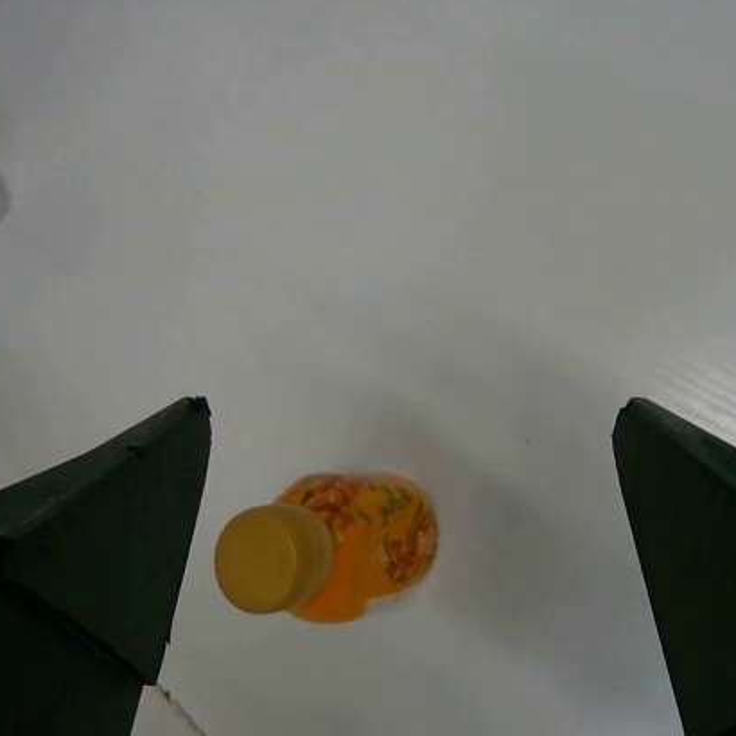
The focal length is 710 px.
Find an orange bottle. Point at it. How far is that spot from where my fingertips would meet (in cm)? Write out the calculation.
Where the fingertips would meet: pixel (411, 416), depth ≈ 14.9 cm
Orange bottle: pixel (341, 543), depth ≈ 28.8 cm
Forward = object depth - fingertip depth = 28.8 - 14.9 = 13.9 cm
Right of the fingertips ≈ -3.1 cm
Down from the fingertips ≈ 7.2 cm
Distance = √(forward² + right² + down²) = √(13.9² + (-3.1)² + 7.2²) = 16.0 cm
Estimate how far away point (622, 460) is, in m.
0.145
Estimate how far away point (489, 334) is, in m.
0.371
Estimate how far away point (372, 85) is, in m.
0.432
